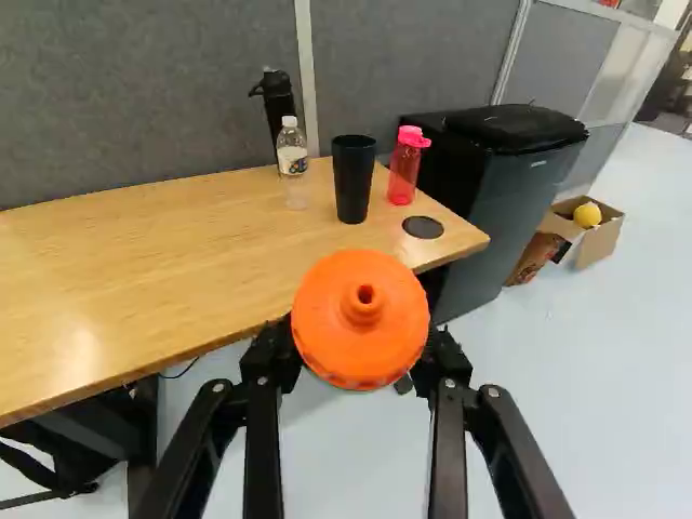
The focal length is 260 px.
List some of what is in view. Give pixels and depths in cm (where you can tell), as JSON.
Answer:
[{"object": "wooden table", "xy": [142, 271], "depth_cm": 45.5}, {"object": "black tumbler", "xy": [355, 177], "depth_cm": 49.8}, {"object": "clear bottle", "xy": [292, 162]}, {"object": "pink bottle", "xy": [406, 164], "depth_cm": 57.5}]

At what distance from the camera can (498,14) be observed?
0.88 meters

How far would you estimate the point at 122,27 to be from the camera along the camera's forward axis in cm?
52.5

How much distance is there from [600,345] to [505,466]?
4.948 ft

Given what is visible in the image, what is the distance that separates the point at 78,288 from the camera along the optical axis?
1.383 ft

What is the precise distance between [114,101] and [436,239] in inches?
32.07

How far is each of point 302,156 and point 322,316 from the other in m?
0.51

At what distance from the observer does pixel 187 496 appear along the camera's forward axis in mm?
82

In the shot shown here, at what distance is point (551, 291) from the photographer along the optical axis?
1.38 meters

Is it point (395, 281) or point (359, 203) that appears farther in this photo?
point (359, 203)

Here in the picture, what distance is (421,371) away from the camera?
5.51 inches

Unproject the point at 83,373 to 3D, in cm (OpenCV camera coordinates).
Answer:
(-34.5, 13.2, 31.7)

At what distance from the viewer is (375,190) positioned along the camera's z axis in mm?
698

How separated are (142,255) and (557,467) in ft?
4.25

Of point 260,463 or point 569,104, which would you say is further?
point 569,104

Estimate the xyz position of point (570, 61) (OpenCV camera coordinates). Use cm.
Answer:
(100.8, -97.8, 116.4)

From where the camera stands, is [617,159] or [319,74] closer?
[319,74]

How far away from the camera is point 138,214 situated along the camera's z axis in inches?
23.21
